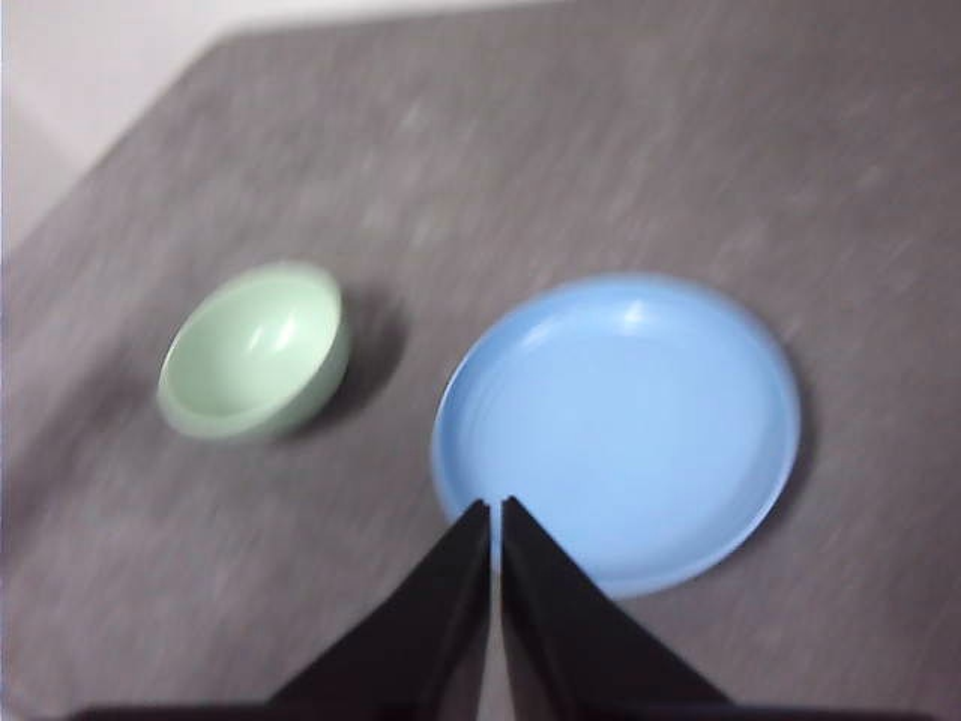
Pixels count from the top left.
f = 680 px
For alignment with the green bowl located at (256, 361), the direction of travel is left.
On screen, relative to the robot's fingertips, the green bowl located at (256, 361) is higher.
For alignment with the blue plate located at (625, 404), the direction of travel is right.
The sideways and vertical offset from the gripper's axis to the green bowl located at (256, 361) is 18.2 centimeters to the left and 11.8 centimeters down.
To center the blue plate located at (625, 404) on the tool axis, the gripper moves 7.9 centimeters to the right and 10.1 centimeters down.
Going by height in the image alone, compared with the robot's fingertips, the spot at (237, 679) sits lower.
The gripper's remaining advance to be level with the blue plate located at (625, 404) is 26.4 centimeters.
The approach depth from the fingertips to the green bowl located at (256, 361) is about 38.1 centimeters.
